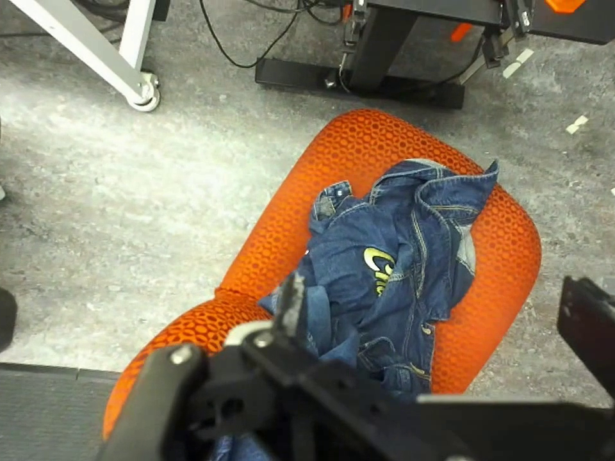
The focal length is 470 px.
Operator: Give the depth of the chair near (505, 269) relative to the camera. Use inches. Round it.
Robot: Roughly 33 inches from the viewpoint.
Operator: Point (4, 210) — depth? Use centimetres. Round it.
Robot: It's about 137 centimetres away.
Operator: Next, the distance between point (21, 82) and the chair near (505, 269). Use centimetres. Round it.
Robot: It's about 135 centimetres.
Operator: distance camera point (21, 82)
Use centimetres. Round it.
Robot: Approximately 136 centimetres.
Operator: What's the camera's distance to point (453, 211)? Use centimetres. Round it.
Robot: Close to 81 centimetres.
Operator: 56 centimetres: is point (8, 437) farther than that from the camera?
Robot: yes
